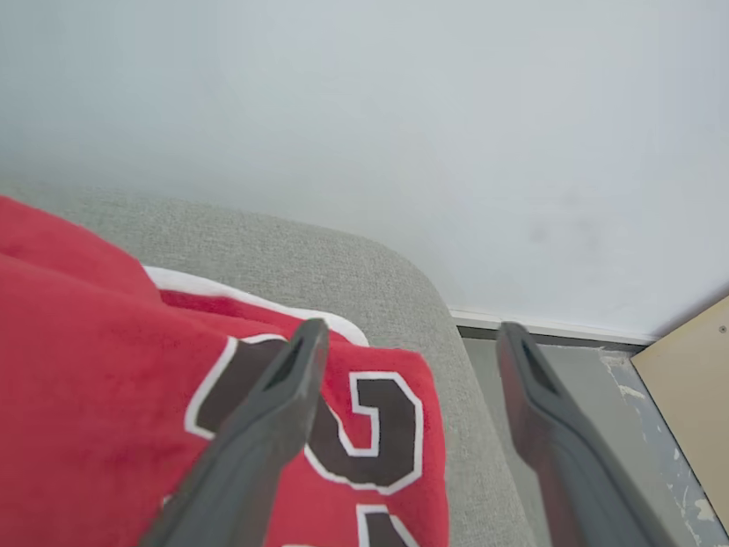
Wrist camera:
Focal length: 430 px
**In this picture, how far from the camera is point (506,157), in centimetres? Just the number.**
46.3

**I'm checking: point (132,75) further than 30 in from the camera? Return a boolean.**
false

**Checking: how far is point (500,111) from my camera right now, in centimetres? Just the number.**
41.5

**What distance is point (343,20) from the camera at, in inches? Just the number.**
13.1

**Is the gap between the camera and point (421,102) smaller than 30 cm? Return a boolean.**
false

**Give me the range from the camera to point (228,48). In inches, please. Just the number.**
13.3

